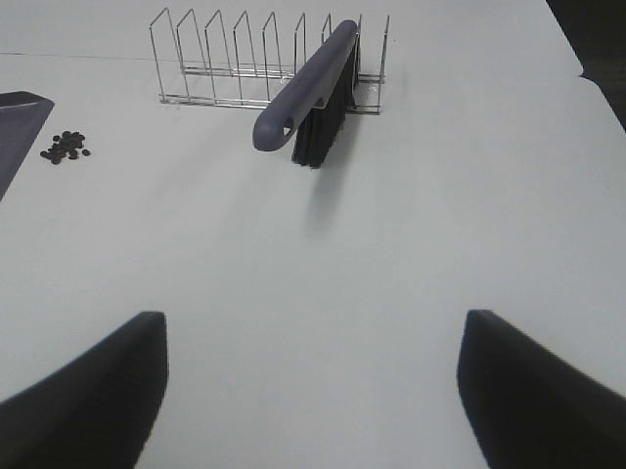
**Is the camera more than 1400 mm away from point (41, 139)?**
No

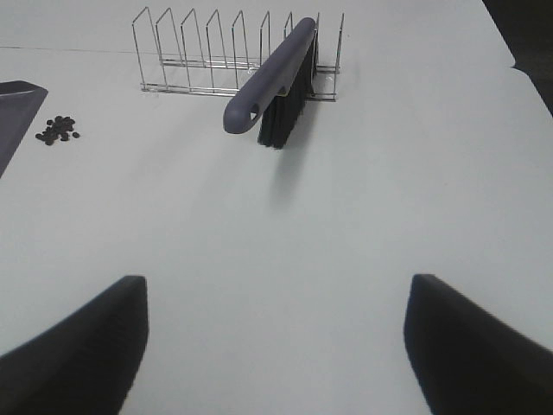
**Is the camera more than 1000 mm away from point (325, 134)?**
No

